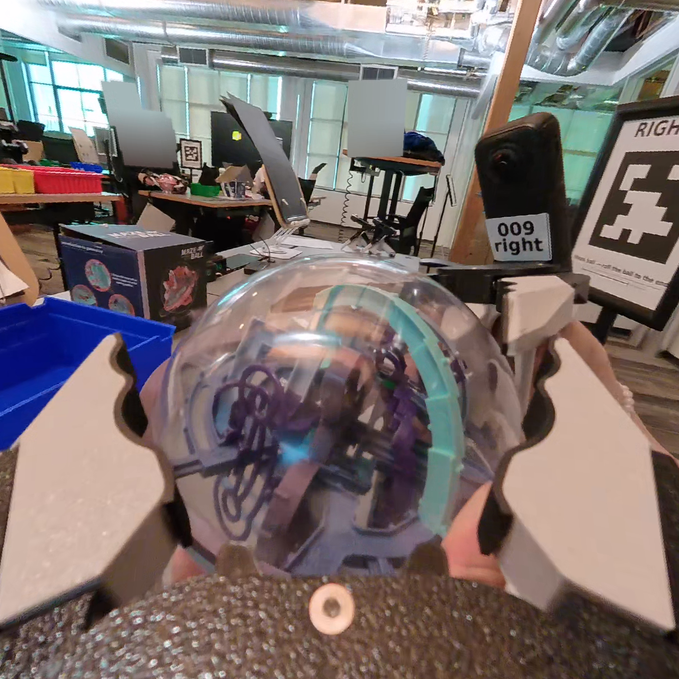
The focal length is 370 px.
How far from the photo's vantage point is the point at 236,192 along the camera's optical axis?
13.473 ft

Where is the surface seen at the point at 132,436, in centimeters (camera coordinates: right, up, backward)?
(-4.6, -2.2, -8.0)

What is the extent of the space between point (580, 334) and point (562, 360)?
5.83 inches

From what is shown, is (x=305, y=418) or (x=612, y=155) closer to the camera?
(x=305, y=418)

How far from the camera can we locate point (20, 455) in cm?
7.5

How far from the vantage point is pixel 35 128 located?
3.88 meters

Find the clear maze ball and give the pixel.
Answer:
(337, 392)

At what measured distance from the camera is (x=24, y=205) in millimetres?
1856

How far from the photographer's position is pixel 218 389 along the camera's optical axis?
134mm

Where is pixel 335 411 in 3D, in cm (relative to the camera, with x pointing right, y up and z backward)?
(-0.2, -2.5, -12.7)

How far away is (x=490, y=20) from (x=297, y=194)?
14.519ft

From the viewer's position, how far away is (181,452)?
0.434 ft

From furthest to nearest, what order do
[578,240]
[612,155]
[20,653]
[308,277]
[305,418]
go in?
[578,240] → [612,155] → [308,277] → [305,418] → [20,653]

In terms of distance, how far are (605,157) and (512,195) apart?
613 millimetres

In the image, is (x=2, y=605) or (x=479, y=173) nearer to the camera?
(x=2, y=605)

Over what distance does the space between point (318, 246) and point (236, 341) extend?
172.4cm

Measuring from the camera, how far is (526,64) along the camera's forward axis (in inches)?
176.44

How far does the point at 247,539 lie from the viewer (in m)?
0.12
